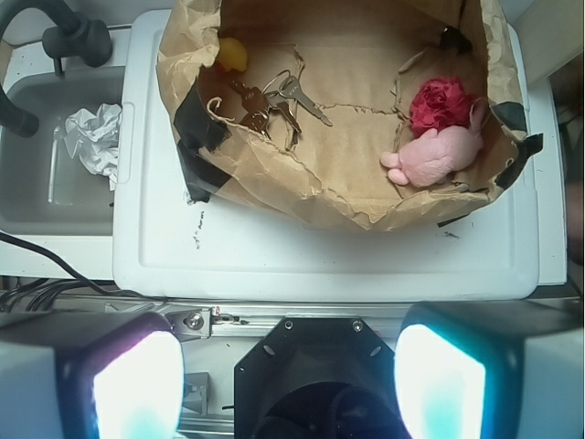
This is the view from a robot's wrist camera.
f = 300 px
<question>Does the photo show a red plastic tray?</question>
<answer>No</answer>
